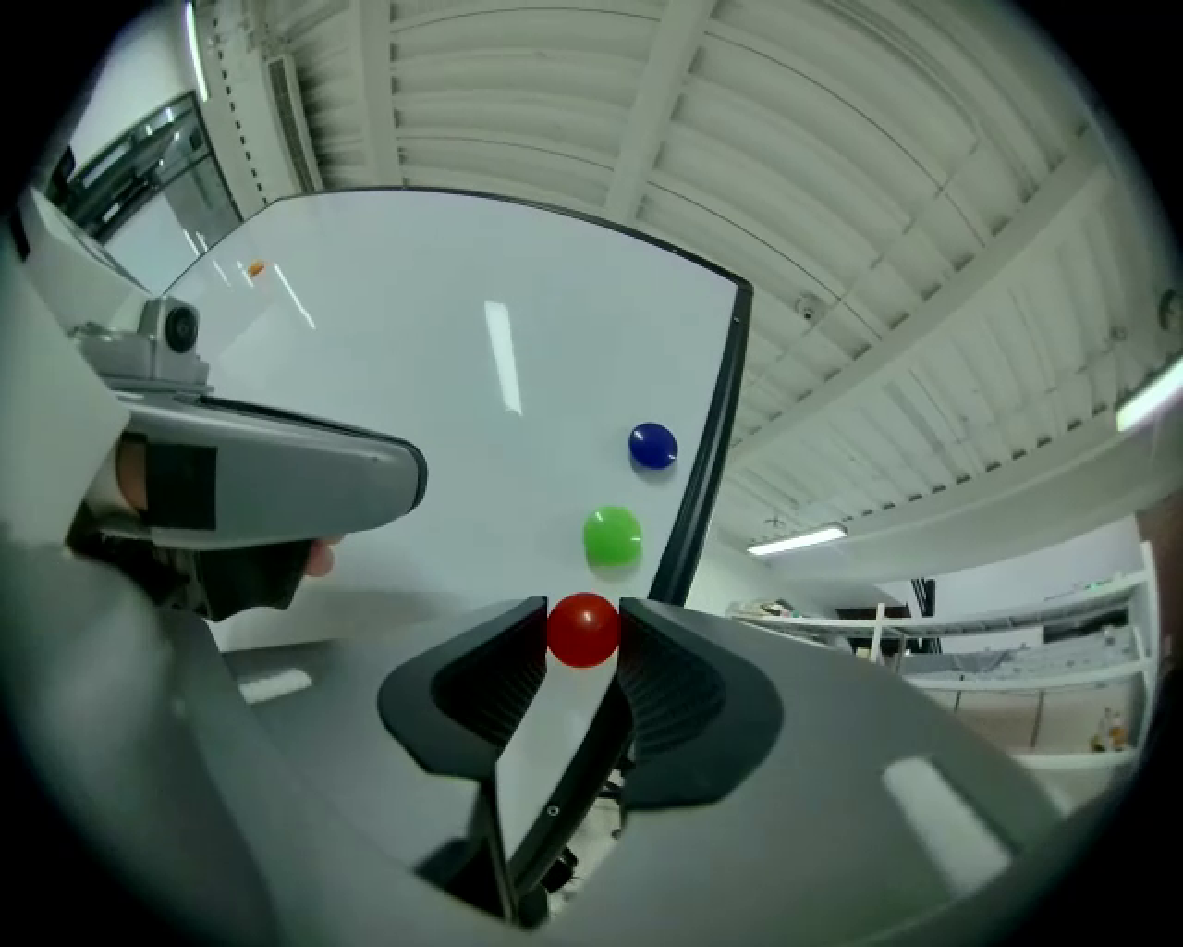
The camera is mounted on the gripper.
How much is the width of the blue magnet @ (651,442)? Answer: 1.1 inches
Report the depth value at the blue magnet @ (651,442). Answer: 6.1 inches
